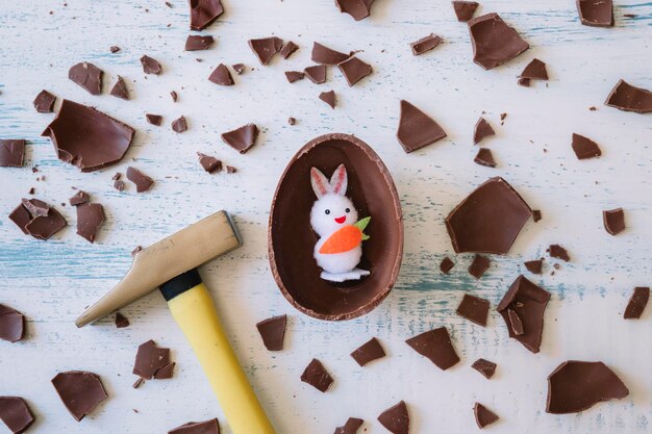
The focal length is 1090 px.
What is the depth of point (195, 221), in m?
0.69
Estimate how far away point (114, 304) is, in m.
0.66
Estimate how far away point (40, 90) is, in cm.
69.2
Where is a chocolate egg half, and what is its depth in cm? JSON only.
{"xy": [305, 239], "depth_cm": 67.2}
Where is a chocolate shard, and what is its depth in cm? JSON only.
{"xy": [88, 136], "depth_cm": 68.8}
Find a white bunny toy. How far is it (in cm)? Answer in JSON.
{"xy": [336, 228], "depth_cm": 65.5}
